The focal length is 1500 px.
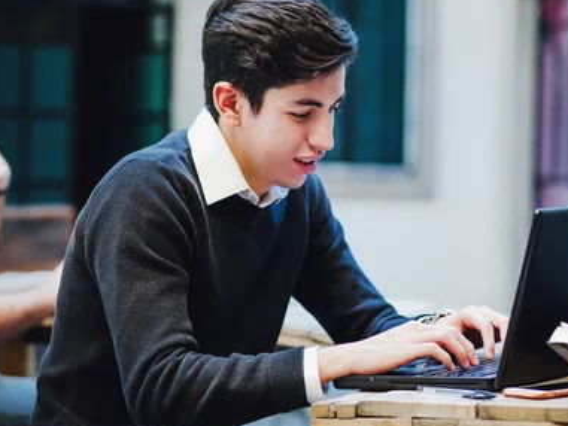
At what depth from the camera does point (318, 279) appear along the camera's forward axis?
9.19 feet

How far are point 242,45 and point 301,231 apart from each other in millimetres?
420

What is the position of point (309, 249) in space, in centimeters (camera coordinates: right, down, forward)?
(5, 7, 278)

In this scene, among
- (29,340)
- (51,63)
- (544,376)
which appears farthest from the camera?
(51,63)

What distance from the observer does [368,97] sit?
9.12 metres

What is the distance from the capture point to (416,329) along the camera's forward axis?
7.36 feet

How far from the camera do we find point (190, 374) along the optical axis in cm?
218

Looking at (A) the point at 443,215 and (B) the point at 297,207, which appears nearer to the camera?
(B) the point at 297,207

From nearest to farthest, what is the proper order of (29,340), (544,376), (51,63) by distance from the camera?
(544,376), (29,340), (51,63)

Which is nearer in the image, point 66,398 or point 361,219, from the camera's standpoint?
point 66,398

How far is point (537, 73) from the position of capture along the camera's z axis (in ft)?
30.2

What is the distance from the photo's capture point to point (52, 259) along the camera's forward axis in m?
5.91

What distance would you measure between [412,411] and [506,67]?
23.9 feet

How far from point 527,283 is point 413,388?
0.79 ft

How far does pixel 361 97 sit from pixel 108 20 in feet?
5.28

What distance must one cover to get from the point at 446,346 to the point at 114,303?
50 centimetres

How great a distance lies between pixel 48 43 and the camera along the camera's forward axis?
8.59 metres

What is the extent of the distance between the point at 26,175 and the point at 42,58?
675mm

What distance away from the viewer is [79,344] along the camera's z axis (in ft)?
7.91

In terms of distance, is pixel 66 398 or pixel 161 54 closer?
pixel 66 398

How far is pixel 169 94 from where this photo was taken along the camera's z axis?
28.7 feet

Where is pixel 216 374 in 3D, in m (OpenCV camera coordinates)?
(-0.10, 0.24, 2.19)

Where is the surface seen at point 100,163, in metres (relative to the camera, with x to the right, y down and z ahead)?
(-1.16, -0.32, 9.53)
